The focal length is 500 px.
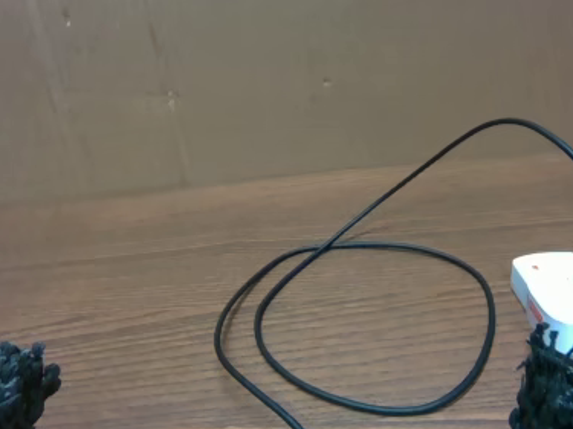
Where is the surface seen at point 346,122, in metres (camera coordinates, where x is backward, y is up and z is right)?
(-0.600, 0.112, 0.072)

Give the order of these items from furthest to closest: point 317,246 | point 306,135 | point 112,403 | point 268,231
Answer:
point 306,135
point 268,231
point 317,246
point 112,403

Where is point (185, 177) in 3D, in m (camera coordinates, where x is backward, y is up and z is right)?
(-0.646, 0.048, -0.131)

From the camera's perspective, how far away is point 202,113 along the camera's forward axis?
60.5cm

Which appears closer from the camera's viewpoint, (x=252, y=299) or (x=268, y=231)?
(x=252, y=299)

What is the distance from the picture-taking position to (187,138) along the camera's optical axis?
0.621 metres

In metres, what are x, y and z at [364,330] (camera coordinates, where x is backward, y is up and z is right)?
(-0.367, -0.084, 0.057)

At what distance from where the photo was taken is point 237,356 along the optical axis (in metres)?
0.364

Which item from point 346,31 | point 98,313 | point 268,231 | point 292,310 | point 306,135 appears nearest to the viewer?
point 292,310

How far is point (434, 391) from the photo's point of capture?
311 millimetres

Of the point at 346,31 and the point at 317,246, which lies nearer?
the point at 317,246

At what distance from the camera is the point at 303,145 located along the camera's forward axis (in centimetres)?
61.7

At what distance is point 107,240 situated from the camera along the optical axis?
0.548 meters

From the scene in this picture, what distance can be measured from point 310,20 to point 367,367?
15.12 inches

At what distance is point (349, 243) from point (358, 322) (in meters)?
0.107

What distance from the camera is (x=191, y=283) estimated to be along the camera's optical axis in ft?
1.484

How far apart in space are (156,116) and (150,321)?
292mm

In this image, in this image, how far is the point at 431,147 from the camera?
1.996ft

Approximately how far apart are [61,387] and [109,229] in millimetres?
237

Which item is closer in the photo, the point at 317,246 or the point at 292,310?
the point at 292,310

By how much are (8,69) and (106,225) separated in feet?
0.751

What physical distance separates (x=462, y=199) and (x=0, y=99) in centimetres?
56.5

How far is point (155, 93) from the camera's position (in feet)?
1.958
